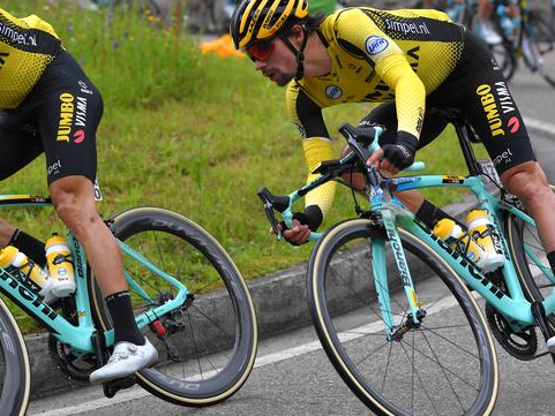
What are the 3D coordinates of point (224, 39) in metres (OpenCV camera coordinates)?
(-0.68, -2.14, 30.69)

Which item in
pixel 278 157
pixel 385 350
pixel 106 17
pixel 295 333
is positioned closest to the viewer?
pixel 385 350

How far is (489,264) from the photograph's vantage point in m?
10.2

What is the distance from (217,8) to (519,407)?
36069 mm

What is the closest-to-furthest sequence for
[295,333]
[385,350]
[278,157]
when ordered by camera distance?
1. [385,350]
2. [295,333]
3. [278,157]

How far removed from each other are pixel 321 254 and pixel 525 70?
25.3 m

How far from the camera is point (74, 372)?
33.4 ft

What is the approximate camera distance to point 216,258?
1138cm

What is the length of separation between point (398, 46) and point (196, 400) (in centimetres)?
180

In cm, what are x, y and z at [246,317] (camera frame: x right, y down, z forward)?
(-15, 51, 1126)

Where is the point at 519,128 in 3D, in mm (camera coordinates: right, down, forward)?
(1073, -352, 10653)

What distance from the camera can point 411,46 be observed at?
10542mm

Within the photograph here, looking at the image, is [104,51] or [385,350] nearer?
[385,350]

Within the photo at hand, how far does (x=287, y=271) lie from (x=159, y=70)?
9.12m

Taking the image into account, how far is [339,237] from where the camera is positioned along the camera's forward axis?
936cm

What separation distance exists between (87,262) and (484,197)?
1785mm

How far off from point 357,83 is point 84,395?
80.6 inches

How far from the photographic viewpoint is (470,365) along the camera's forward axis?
9703mm

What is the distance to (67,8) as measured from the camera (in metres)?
24.5

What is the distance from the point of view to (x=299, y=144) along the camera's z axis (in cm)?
2006

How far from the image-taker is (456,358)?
9915 mm

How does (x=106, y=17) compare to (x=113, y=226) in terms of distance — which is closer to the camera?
(x=113, y=226)

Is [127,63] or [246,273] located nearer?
[246,273]
